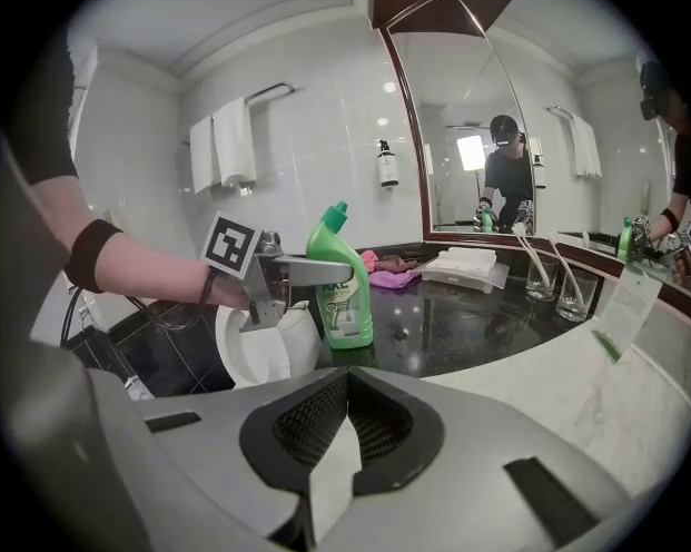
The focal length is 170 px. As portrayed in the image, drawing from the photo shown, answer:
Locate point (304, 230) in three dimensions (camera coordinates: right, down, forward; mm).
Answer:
(-171, -188, 679)

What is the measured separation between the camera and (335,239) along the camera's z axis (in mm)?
229

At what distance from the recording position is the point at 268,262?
199mm

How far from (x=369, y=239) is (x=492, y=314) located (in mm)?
493

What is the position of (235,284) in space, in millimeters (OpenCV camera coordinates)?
(-155, 11, 214)

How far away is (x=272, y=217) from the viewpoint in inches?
26.42

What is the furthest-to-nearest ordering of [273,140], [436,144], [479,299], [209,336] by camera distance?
[209,336] → [273,140] → [436,144] → [479,299]

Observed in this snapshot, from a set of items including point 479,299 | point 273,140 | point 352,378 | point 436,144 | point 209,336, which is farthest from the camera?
point 209,336

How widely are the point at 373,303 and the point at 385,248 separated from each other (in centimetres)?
30.5

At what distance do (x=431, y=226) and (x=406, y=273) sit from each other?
245 millimetres

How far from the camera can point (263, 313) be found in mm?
226

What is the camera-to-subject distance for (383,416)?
0.07 metres

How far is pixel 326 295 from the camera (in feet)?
0.82

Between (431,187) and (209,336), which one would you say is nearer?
(431,187)

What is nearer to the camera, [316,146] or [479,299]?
[479,299]

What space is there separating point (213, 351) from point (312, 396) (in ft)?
3.60

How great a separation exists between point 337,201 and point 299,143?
29.3 centimetres

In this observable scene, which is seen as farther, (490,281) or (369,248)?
(369,248)

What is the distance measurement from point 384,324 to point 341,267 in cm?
18.2

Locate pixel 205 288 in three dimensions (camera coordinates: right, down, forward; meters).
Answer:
(-0.197, 0.017, 0.197)

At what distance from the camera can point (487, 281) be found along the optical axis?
34.2 cm

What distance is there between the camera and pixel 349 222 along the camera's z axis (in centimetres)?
65.1

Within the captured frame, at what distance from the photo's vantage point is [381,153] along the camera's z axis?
51.1 cm
